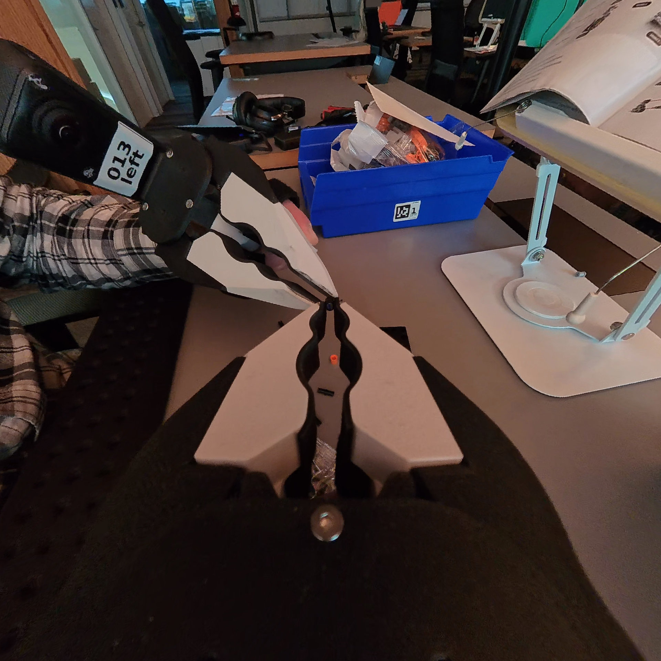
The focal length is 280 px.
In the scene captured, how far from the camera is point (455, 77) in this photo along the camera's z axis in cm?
197.2

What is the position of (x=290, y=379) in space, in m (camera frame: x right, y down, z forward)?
(-0.012, 0.015, 0.085)

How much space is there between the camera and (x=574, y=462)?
0.736 ft

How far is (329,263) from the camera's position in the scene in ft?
1.345

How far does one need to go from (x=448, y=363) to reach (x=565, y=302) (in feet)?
0.544

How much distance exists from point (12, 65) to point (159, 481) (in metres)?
0.178

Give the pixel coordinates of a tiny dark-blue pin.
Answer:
(328,306)

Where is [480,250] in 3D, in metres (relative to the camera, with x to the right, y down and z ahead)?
(0.225, -0.121, 0.416)

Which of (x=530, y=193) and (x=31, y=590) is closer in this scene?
(x=31, y=590)

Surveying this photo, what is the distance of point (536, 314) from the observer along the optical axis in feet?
1.036

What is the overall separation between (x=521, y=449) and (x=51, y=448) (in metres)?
0.390

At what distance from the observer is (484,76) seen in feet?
6.296

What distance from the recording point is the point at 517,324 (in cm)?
31.6

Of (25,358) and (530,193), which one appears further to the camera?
(530,193)

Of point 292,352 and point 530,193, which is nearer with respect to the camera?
point 292,352

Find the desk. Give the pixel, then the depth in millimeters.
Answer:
(411, 285), 370 millimeters

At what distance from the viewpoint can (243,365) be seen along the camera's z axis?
9.0cm

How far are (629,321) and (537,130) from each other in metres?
0.191

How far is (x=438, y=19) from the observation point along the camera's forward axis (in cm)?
192.3
